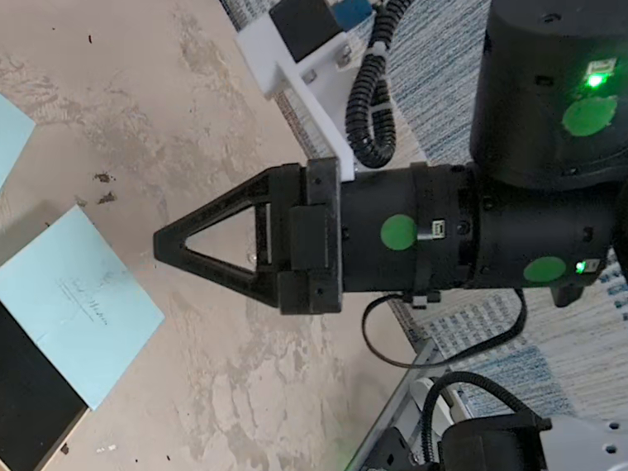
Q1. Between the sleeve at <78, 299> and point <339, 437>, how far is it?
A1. approx. 30.6 cm

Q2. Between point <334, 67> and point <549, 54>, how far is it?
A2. approx. 9.6 cm

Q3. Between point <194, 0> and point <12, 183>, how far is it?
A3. approx. 40.0 cm

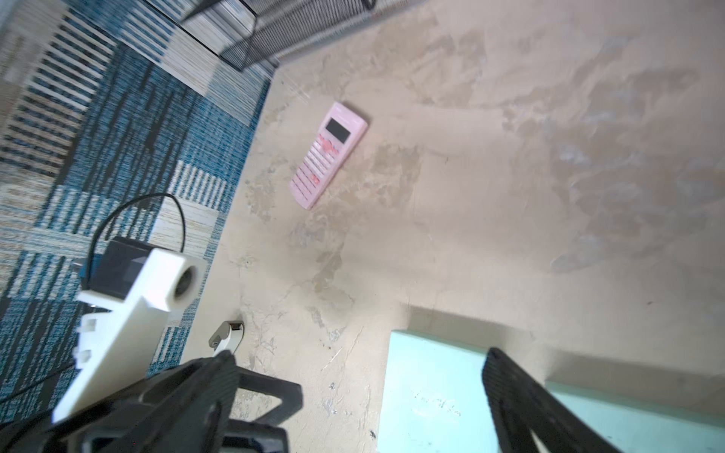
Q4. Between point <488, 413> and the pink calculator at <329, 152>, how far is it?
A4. approx. 34.6 cm

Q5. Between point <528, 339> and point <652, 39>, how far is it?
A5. approx. 27.9 cm

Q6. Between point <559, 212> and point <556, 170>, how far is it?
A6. approx. 4.1 cm

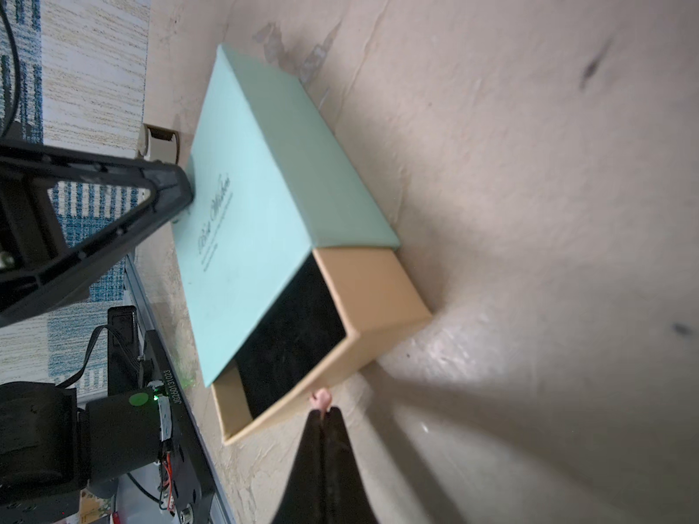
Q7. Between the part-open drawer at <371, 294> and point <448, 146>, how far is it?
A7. approx. 4.4 cm

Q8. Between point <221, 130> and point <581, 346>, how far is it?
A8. approx. 12.1 cm

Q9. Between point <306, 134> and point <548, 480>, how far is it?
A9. approx. 11.0 cm

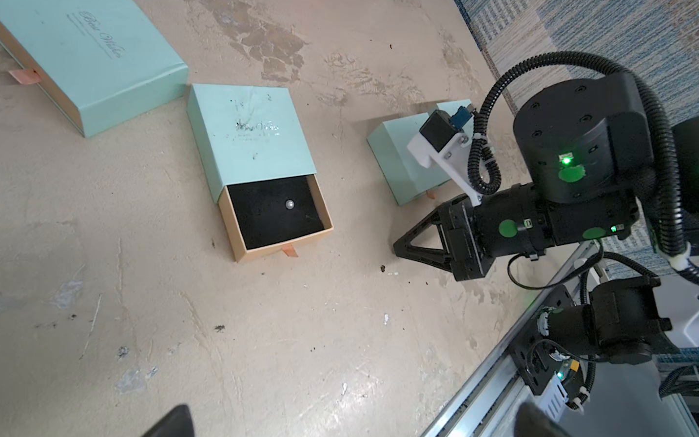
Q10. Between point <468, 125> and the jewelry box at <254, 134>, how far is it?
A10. approx. 21.2 cm

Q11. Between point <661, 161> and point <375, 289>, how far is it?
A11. approx. 24.2 cm

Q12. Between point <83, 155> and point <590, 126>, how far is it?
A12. approx. 35.3 cm

